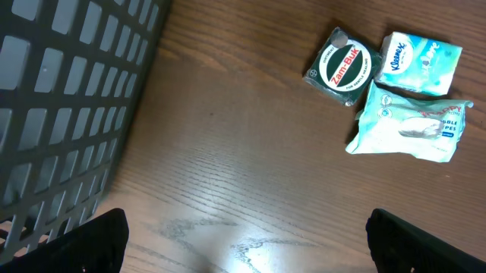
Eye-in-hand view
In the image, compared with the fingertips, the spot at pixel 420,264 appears lower.
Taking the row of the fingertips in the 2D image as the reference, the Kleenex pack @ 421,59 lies above it.
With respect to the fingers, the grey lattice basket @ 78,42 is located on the left.
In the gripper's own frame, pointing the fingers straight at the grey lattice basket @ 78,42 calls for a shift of 4.1 inches to the left and 2.3 inches up.
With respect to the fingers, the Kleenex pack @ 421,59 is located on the right.
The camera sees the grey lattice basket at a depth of 6.1 inches.
